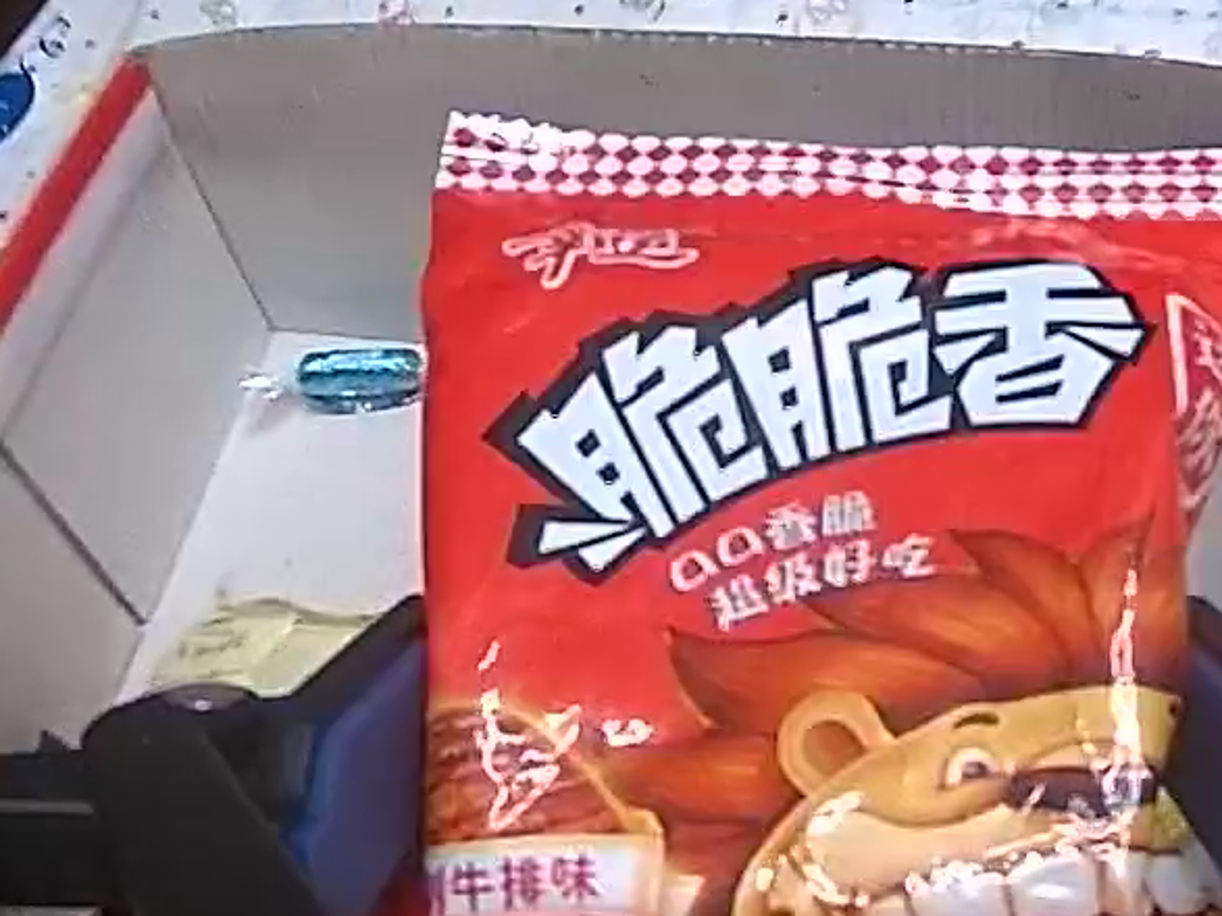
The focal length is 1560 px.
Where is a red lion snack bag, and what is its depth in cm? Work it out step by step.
Position in the image: (817, 459)
Endpoints: (424, 567), (1184, 597)
Apparent size = √((1184 − 424)² + (597 − 567)²) = 761 px
Actual size ≈ 6.6 cm
Distance = focal length × actual size ÷ apparent size = 1560 × 6.6 ÷ 761 = 13.5 cm
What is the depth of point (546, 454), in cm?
14.0
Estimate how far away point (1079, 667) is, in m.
0.12
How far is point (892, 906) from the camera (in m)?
0.11
